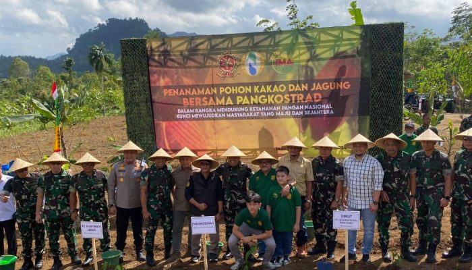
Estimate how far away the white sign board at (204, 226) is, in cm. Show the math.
Opposite edges: (190, 225), (215, 225)
Real size ~ 30.8 cm
Size in the image = 215 - 190 = 25 px
Focal length ~ 380 px
Depth = focal length * real size / size in the image = 380 * 30.8 / 25 = 468.2 cm
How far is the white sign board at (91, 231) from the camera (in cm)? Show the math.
Opposite edges: (80, 229), (102, 229)
Real size ~ 28.1 cm
Size in the image = 102 - 80 = 22 px
Depth = focal length * real size / size in the image = 380 * 28.1 / 22 = 485.4 cm
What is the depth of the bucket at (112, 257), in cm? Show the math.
Opposite edges: (101, 256), (122, 256)
Real size ~ 28.2 cm
Size in the image = 122 - 101 = 21 px
Depth = focal length * real size / size in the image = 380 * 28.2 / 21 = 510.3 cm
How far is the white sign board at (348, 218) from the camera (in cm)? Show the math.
Opposite edges: (332, 220), (360, 220)
Real size ~ 32.7 cm
Size in the image = 360 - 332 = 28 px
Depth = focal length * real size / size in the image = 380 * 32.7 / 28 = 443.8 cm
